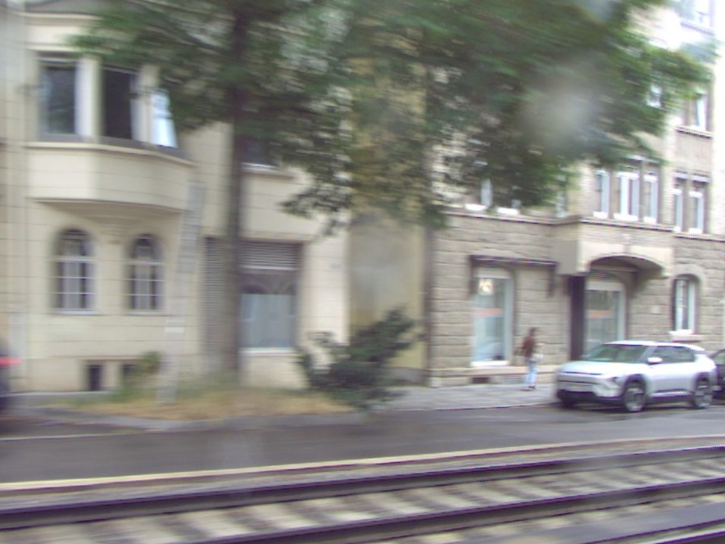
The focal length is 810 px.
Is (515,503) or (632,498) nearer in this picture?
(515,503)

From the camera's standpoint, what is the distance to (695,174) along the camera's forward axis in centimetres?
3013

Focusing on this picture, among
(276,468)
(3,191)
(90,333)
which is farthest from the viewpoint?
(90,333)

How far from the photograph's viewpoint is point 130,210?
16.3 metres

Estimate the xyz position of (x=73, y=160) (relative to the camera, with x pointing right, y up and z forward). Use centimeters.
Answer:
(-567, 215, 1540)

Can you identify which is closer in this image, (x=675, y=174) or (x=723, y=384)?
(x=723, y=384)

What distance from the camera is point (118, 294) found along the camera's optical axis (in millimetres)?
16291

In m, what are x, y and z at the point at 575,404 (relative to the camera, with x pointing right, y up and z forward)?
(4.75, -2.93, 19.31)

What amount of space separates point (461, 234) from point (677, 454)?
1176 centimetres

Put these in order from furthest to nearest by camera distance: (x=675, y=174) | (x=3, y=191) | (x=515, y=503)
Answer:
(x=675, y=174) → (x=3, y=191) → (x=515, y=503)

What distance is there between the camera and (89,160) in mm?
15503

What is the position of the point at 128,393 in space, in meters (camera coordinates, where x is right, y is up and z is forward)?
(-3.76, -1.86, 12.46)

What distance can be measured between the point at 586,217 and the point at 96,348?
49.5 feet

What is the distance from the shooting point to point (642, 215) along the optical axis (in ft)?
88.1

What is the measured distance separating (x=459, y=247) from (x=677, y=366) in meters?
5.99

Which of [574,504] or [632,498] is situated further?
[632,498]

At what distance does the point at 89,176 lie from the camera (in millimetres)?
15457

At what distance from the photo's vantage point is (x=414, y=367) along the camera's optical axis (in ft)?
73.4

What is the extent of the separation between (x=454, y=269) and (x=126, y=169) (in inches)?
394

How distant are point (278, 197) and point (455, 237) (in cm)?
580

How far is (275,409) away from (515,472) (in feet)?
15.6

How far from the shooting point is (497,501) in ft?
23.6

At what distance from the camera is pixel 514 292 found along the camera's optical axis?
24.2m
